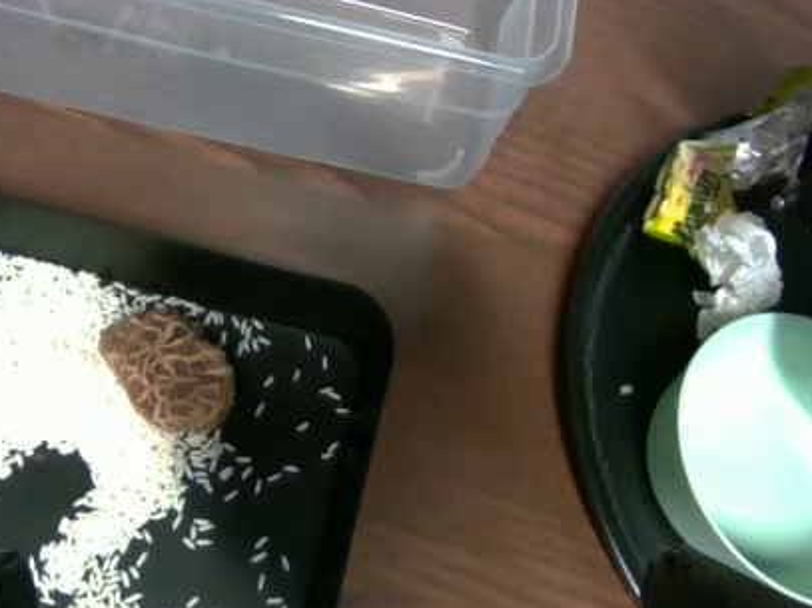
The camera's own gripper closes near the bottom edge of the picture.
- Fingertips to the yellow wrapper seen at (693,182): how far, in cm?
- Around 31cm, I'd say.
